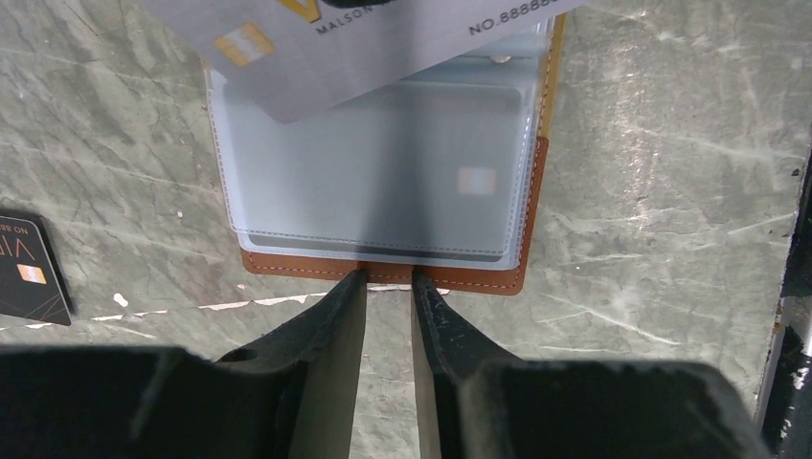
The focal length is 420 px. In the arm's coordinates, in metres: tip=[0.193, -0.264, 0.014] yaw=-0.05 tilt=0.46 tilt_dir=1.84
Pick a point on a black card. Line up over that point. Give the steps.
Black card: at (32, 294)
Where the gripper would land: (388, 280)
Offset right in the image: about -0.159 m
Offset up in the image: about -0.024 m
Image right, in the arm's axes = (cos(yaw), sin(yaw)) = (cos(-0.05), sin(-0.05)) = (0.999, -0.050)
Image up, in the arm's axes = (-sin(yaw), cos(yaw)) = (0.050, 0.999)
Move = offset right * image right + offset up * image up = -0.159 * (0.999, -0.050) + (-0.024) * (0.050, 0.999) = (-0.160, -0.016) m
Goal = tip + move = (0.193, -0.264) + (-0.160, -0.016) = (0.033, -0.280) m
Distance to move = sqrt((-0.160)^2 + (-0.016)^2) = 0.161 m
Lined up to begin with (within 0.02 m)? 0.161 >= 0.02, so no
